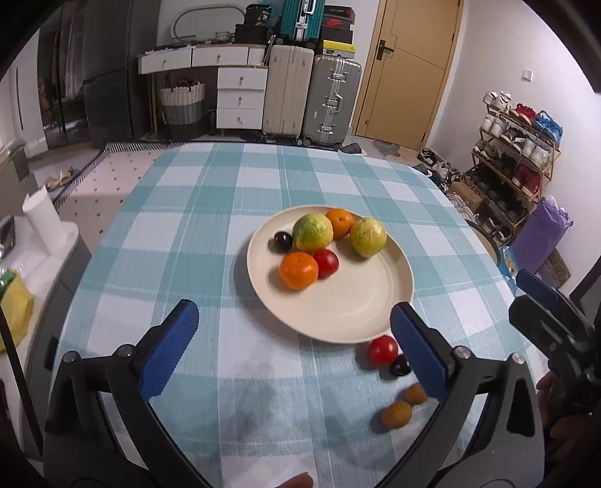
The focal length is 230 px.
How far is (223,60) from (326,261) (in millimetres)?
1591

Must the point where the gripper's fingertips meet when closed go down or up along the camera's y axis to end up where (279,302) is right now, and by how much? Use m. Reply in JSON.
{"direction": "down", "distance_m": 0.034}

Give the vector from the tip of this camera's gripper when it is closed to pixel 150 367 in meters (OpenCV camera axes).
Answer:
(-0.049, 0.011, -0.072)

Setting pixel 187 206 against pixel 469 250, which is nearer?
pixel 187 206

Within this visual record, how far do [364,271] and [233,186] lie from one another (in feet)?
0.812

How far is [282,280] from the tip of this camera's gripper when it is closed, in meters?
0.121

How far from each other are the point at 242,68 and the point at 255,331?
1612 mm

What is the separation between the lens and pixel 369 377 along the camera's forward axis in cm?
18.3

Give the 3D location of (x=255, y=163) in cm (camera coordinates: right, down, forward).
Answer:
(-7.9, -14.3, 44.4)

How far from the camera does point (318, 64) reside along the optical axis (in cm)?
124.6

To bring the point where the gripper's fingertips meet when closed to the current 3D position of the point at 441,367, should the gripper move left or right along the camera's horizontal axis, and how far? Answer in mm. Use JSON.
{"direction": "right", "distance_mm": 50}

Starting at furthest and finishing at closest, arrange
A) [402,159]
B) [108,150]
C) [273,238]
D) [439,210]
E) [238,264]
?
[402,159], [108,150], [439,210], [273,238], [238,264]

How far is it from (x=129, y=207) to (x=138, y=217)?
0.116 ft

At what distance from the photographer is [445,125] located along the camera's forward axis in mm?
1885

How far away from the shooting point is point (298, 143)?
1.627m

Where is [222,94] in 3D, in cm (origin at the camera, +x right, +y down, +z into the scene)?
(-50.4, -97.9, 134.7)

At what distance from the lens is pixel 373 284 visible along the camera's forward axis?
0.264 m

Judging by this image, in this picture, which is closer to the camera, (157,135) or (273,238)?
(273,238)

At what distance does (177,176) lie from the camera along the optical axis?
377mm

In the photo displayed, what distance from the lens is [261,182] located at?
0.396 m

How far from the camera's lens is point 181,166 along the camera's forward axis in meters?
0.405

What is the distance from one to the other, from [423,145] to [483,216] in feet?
4.150

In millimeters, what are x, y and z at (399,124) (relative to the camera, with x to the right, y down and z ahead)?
(1096, -1158, 2041)

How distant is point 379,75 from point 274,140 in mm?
1235

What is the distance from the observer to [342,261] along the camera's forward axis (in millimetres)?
283

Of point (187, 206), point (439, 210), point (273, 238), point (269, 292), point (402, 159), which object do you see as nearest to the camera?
point (269, 292)

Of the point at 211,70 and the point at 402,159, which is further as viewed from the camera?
the point at 402,159
